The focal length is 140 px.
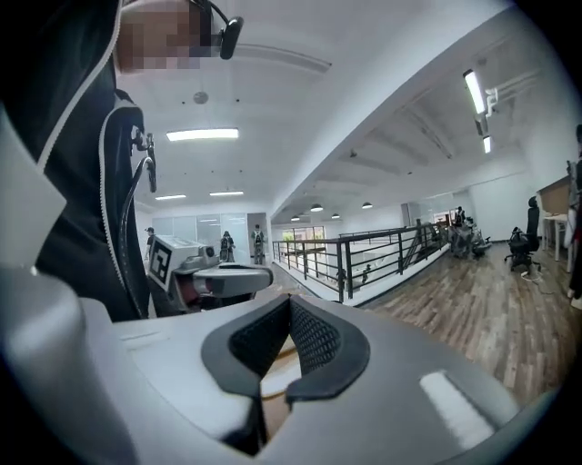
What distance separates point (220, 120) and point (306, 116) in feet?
5.744

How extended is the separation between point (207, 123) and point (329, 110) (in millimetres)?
2461

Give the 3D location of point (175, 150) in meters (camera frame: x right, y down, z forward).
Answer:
(-3.103, -2.007, 2.704)

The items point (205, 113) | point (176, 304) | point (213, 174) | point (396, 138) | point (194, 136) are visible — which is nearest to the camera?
point (176, 304)

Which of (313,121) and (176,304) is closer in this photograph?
(176,304)

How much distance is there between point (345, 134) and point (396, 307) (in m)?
2.252

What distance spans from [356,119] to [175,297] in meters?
1.763

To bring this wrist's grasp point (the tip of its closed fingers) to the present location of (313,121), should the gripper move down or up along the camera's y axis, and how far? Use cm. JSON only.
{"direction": "up", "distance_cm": 188.9}

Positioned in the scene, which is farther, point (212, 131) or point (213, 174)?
point (213, 174)

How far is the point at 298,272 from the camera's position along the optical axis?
3617 millimetres

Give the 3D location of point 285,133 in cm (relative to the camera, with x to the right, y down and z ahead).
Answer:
(-16.3, -219.6, 288.3)

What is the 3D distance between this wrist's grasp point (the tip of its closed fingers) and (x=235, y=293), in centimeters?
9.0

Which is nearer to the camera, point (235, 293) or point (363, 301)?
point (235, 293)

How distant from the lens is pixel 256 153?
142.14 inches

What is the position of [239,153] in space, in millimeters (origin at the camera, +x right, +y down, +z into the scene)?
(-1475, -2054, 3468)

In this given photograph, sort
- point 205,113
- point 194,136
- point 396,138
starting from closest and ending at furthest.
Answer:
point 194,136
point 205,113
point 396,138

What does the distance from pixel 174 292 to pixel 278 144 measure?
12.680 feet

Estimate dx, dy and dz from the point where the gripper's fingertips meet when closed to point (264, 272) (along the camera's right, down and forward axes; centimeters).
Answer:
(-2.9, 0.8, 6.4)

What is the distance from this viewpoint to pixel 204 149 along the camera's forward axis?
3.009 metres

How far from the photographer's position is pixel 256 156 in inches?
147.53

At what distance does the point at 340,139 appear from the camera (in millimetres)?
1411

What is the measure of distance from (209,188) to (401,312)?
6669 millimetres

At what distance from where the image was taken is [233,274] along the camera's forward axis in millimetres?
159

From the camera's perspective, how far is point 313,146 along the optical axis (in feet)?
7.009

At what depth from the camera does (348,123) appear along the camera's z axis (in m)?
1.249

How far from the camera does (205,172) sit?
164.10 inches

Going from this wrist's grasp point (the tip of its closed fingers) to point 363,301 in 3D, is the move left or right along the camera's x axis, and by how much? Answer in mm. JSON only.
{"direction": "right", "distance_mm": 1014}
